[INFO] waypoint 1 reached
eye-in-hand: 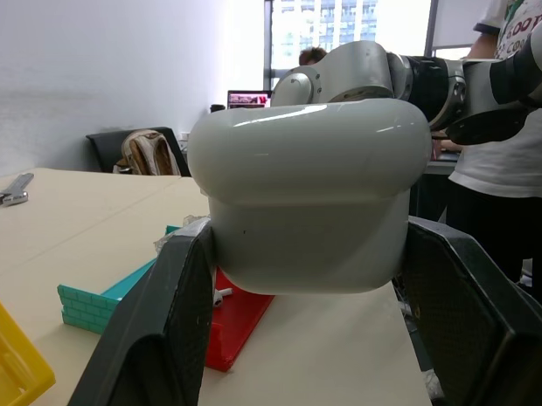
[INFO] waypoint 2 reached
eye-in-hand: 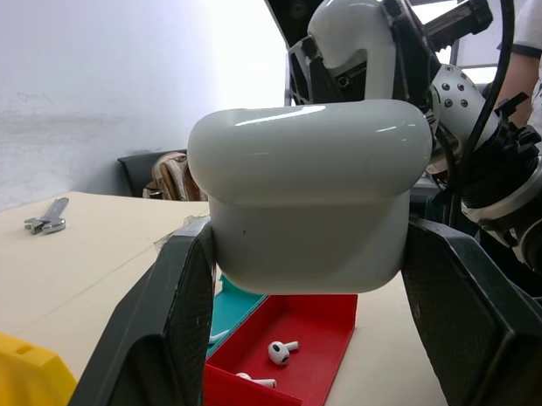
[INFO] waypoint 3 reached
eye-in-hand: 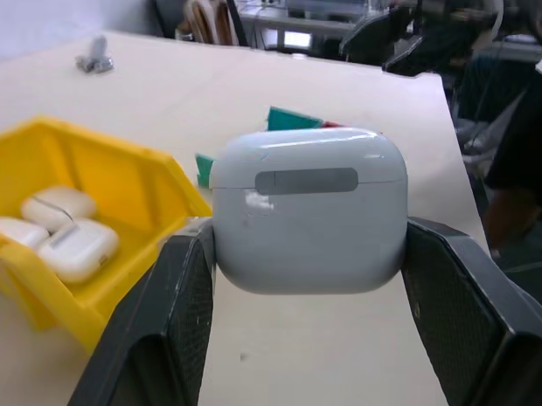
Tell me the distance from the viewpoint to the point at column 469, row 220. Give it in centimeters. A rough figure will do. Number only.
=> 34
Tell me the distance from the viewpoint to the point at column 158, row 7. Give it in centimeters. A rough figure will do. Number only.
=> 98
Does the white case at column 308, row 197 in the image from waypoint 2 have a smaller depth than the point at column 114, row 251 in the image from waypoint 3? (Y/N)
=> Y
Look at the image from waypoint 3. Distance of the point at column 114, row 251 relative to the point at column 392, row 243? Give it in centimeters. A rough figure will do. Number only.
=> 23
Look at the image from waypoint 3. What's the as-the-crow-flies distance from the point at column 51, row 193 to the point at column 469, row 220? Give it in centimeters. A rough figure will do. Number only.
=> 39
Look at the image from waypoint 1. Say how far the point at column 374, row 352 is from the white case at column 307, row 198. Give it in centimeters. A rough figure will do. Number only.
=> 23
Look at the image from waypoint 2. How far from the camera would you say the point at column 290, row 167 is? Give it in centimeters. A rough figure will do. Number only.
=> 7
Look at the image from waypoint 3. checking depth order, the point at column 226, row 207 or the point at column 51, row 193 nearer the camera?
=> point at column 226, row 207
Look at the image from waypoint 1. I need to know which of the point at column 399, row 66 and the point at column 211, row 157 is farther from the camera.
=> point at column 399, row 66
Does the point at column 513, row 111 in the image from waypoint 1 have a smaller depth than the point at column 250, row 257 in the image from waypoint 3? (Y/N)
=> N
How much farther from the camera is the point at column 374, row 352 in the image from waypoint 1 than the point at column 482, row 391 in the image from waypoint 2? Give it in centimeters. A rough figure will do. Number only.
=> 20
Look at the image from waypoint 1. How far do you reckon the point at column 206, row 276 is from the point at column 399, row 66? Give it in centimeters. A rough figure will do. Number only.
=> 25
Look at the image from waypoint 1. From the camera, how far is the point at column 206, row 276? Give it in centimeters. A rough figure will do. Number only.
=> 8
